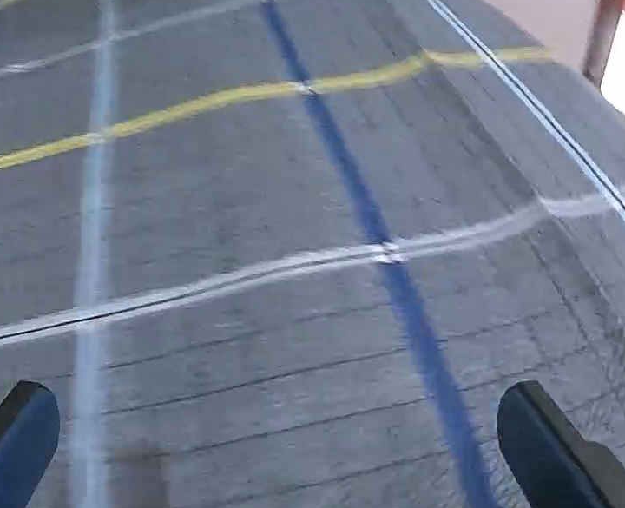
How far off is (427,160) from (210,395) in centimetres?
12.7

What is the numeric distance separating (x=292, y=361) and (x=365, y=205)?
70mm

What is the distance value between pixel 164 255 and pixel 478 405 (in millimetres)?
118

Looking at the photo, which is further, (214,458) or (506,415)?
(214,458)

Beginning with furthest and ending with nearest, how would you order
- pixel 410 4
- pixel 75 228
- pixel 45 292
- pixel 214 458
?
pixel 410 4 → pixel 75 228 → pixel 45 292 → pixel 214 458

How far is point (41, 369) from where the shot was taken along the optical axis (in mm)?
159

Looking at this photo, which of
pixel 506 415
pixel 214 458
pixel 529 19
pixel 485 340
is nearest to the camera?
pixel 506 415

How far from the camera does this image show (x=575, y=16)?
2.114ft

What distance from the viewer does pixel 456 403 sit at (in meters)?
0.144

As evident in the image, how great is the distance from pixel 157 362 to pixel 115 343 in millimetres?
18

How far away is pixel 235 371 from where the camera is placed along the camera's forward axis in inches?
6.12

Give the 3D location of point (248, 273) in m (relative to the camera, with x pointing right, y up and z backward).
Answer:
(-0.021, -0.006, -0.180)

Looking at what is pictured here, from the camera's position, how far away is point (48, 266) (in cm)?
18.9

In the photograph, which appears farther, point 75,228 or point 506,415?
point 75,228

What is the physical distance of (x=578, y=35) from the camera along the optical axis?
67.1cm

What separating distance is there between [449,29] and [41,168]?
0.234m

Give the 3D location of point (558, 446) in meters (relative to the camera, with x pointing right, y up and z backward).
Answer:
(0.043, -0.034, -0.083)

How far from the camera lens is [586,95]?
0.797 ft

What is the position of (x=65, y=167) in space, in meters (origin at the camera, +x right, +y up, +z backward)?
(-0.115, 0.040, -0.228)

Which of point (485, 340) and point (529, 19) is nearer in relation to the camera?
point (485, 340)

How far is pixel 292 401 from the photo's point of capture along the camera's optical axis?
0.147 meters

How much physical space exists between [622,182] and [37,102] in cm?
30.4

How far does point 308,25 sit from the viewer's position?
29.1 cm
